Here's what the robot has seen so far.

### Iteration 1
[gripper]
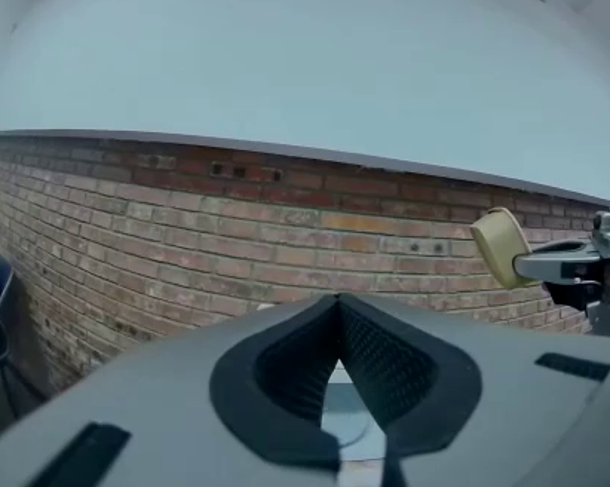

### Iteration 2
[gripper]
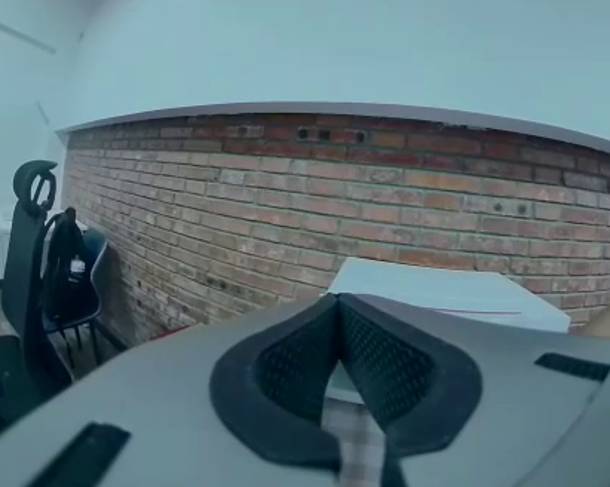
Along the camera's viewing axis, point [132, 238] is 107 centimeters out.
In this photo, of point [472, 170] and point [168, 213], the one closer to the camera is point [472, 170].
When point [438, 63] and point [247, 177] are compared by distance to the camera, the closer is point [438, 63].
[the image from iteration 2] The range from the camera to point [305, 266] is 76 centimeters.
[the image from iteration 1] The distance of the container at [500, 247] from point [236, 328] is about 31 centimeters.
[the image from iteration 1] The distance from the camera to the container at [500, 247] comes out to 23 centimeters.
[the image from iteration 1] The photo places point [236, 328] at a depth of 9 centimeters.
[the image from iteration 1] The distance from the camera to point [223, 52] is 50 centimeters.
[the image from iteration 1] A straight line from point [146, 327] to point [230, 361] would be 87 centimeters long.
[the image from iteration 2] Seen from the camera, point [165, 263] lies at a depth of 99 centimeters.
